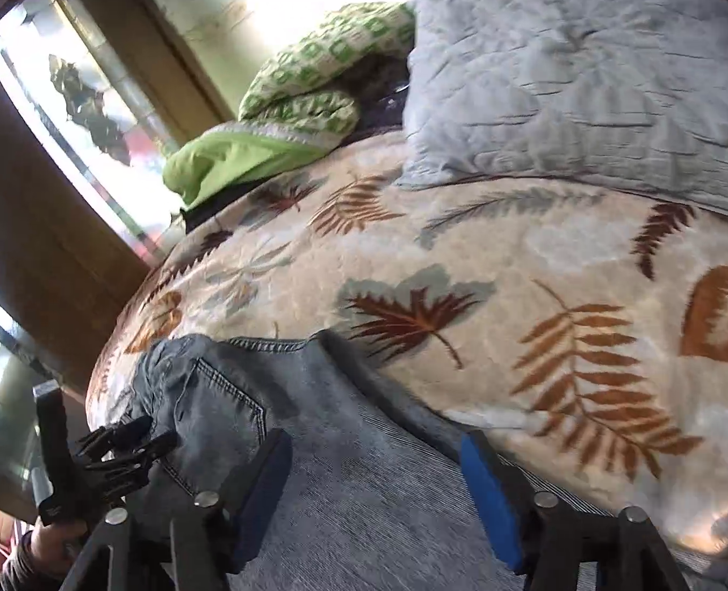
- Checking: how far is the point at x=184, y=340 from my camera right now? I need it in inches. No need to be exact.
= 13
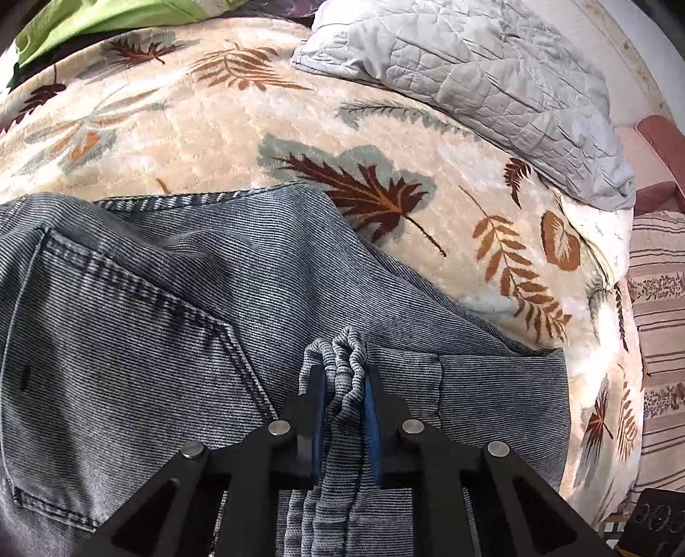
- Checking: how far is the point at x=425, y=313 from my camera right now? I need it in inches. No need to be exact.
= 5
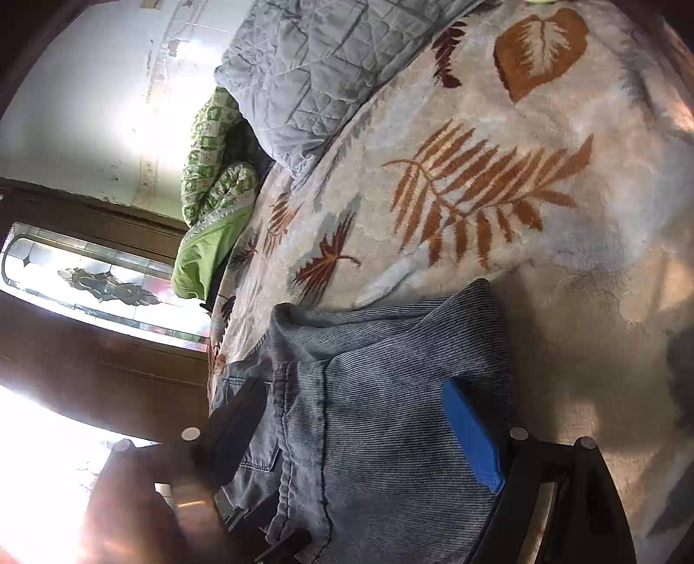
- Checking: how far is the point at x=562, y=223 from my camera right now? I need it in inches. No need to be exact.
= 4
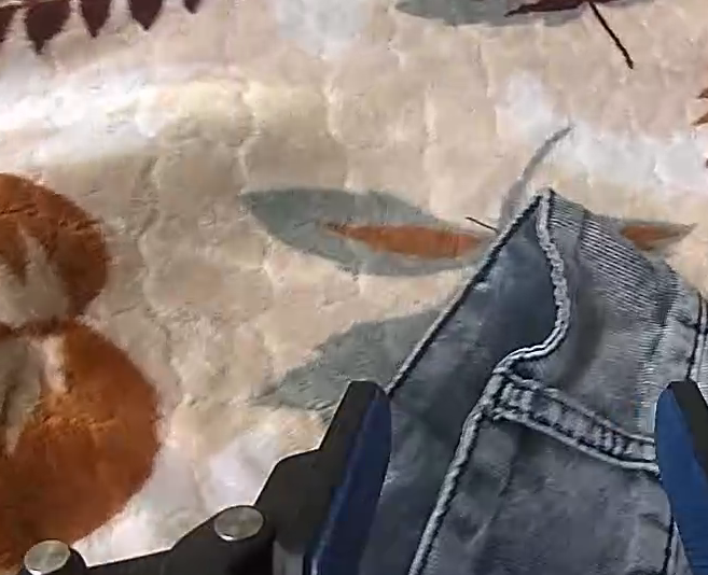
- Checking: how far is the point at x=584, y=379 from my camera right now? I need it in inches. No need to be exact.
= 7
